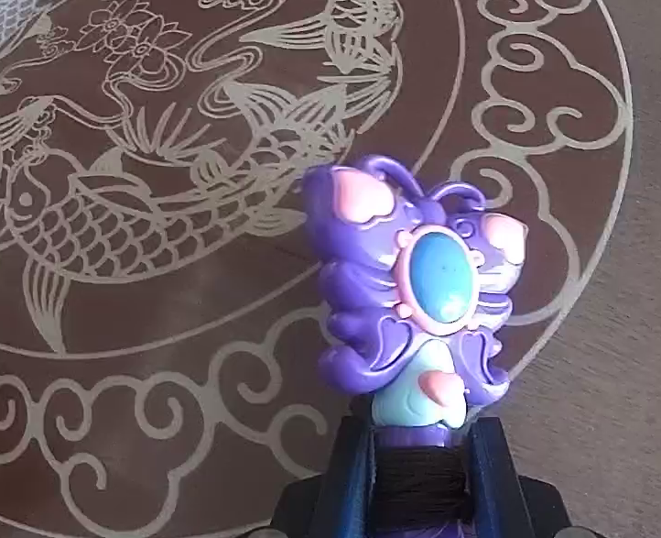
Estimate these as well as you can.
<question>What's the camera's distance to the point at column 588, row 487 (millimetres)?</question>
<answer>Approximately 116 mm.</answer>
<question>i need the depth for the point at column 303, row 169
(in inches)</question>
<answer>Approximately 6 in.</answer>
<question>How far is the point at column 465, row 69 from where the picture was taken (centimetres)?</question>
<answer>Approximately 17 cm.</answer>
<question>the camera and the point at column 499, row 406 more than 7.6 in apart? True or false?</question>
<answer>False.</answer>
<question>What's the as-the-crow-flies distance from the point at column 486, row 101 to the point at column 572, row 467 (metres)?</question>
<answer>Approximately 0.11 m.</answer>
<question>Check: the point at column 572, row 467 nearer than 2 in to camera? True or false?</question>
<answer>False.</answer>
